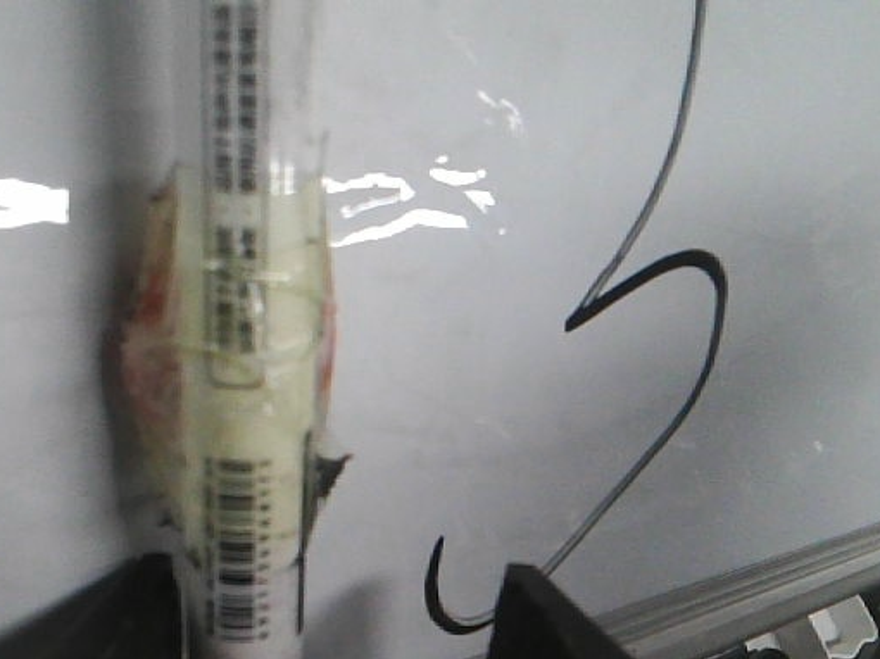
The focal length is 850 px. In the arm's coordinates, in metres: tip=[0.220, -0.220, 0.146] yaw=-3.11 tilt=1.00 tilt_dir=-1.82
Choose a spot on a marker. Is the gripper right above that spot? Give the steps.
Marker: pixel (247, 432)
Spot straight below the gripper: (334, 621)
Offset right in the picture ~ -0.023 m
Offset up in the picture ~ 0.012 m
Picture right, in the arm's axes = (cos(yaw), sin(yaw)) = (cos(-3.11), sin(-3.11)) = (-1.000, -0.032)
Picture up, in the arm's axes = (-sin(yaw), cos(yaw)) = (0.032, -1.000)
Move = offset right * picture right + offset up * picture up = -0.023 * (-1.000, -0.032) + 0.012 * (0.032, -1.000) = (0.023, -0.011) m
Goal = tip + move = (0.220, -0.220) + (0.023, -0.011) = (0.243, -0.231) m
Length of the move = sqrt(0.023**2 + (-0.011)**2) = 0.025 m
Lined up (within 0.02 m)? 0.025 >= 0.02, so no
